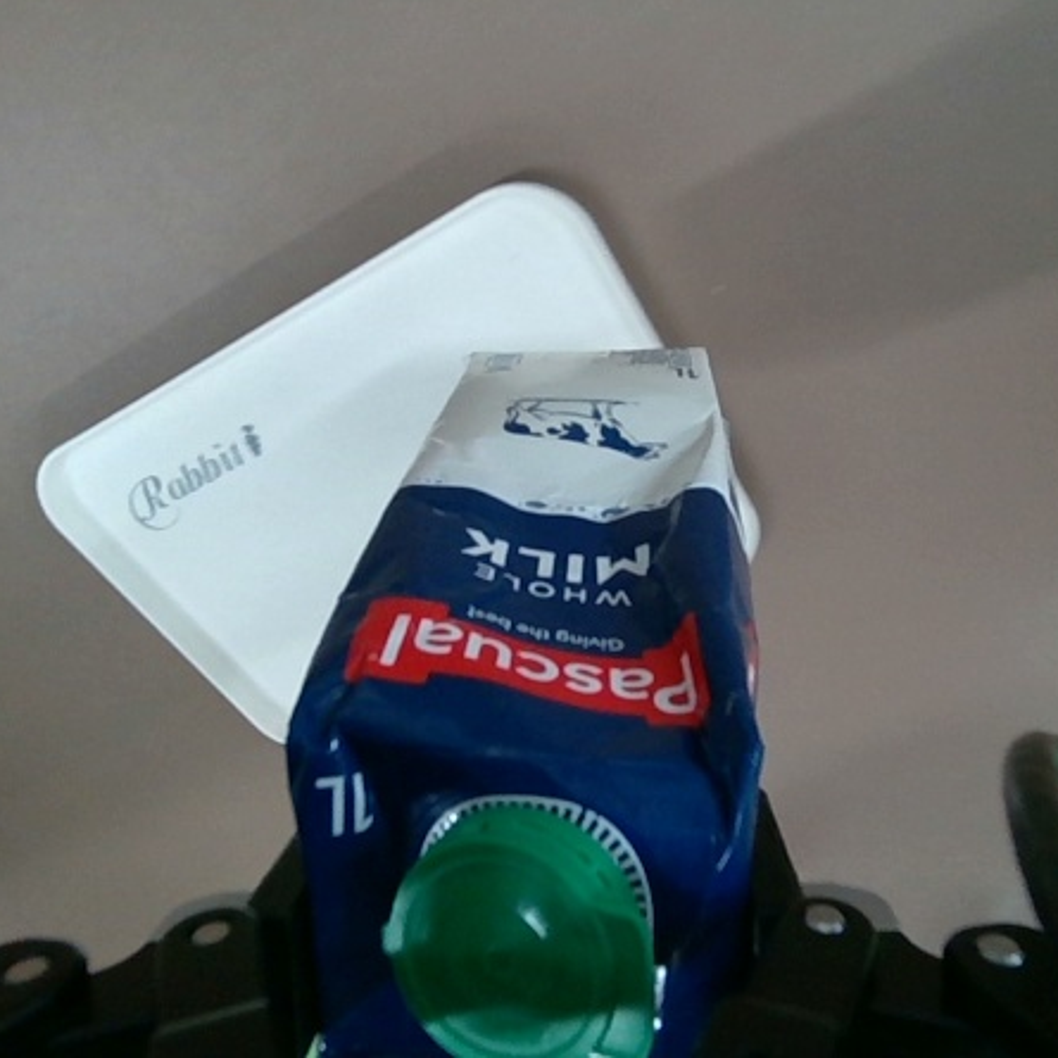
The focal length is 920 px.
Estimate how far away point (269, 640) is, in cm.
49.3
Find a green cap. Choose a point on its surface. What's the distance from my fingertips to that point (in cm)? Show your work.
Where the fingertips would meet: at (542, 826), depth: about 16.4 cm
Green cap: at (519, 952), depth: about 11.1 cm
Ahead = object depth - fingertip depth = 11.1 - 16.4 = -5.3 cm
Right of the fingertips: about 0.1 cm
Down from the fingertips: about -0.4 cm
Straight-line distance = sqrt(ahead^2 + right^2 + down^2) = sqrt((-5.3)^2 + 0.1^2 + (-0.4)^2) = 5.3 cm
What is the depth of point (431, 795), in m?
0.12
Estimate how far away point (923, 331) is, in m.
0.40
